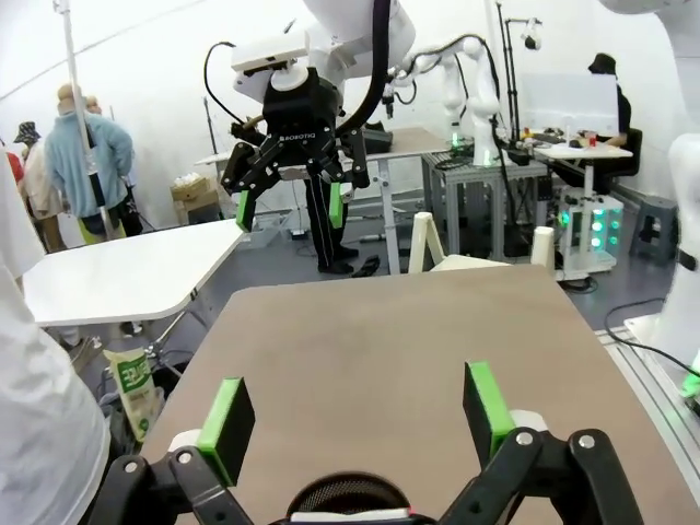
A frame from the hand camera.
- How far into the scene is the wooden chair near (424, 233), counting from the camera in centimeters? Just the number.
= 120.2
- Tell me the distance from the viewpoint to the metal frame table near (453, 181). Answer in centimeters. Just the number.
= 211.5
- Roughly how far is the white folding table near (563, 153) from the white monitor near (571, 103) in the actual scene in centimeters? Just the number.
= 40.8
